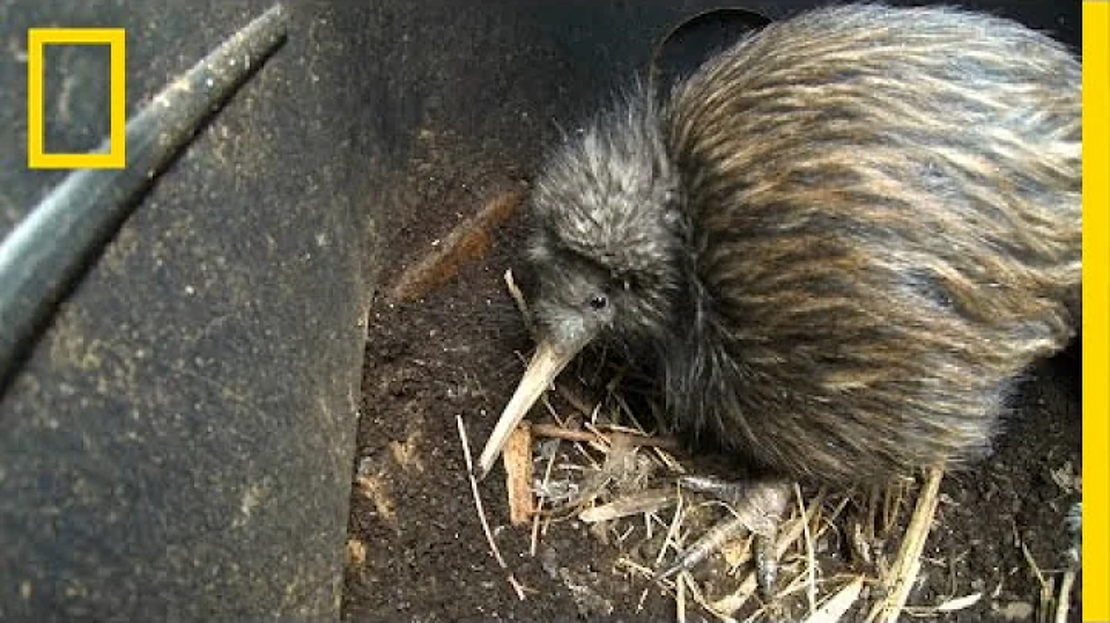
Which one's further back, the wooden stick at (483,512) or pixel (34,458)?
The wooden stick at (483,512).

In this image, is pixel (702,221) over 30 centimetres away from the camera? (Y/N)
Y.

how far away is pixel (729,480) from the camera in this shot
I need it in centimetres.
~68.9 centimetres.

Depth of pixel (788,438) from the viewer? I need it in centimetres.
~64.8 centimetres.

How far apart, point to point, are pixel (729,480) and the wooden stick at (483,512)? I need it in centimetres.
~8.8 centimetres.

